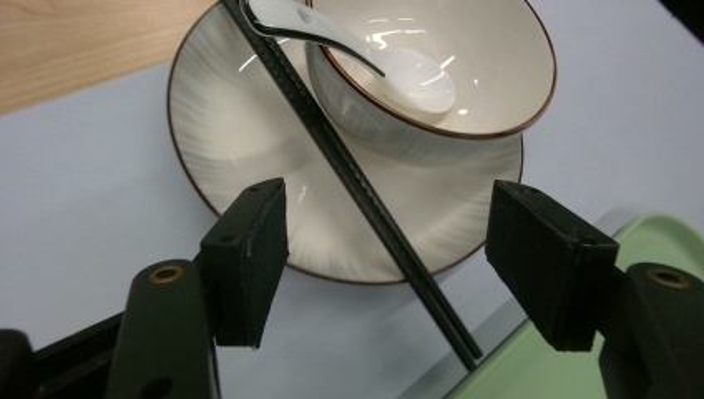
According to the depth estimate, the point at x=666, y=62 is 302 millimetres from the camera.
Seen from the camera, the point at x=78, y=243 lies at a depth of 160 millimetres.
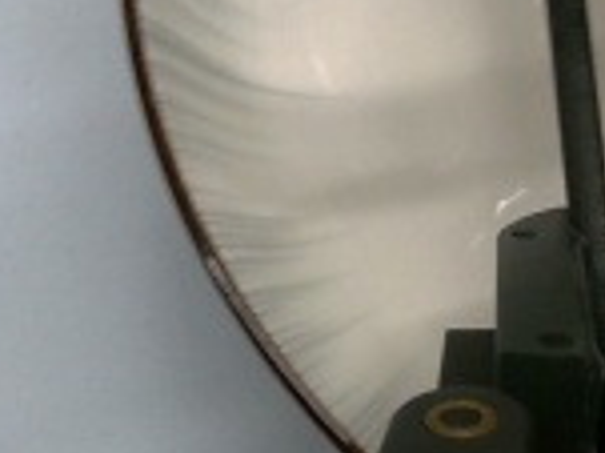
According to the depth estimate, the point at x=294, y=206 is 116 millimetres from the camera.
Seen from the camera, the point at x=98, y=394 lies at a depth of 123 millimetres.
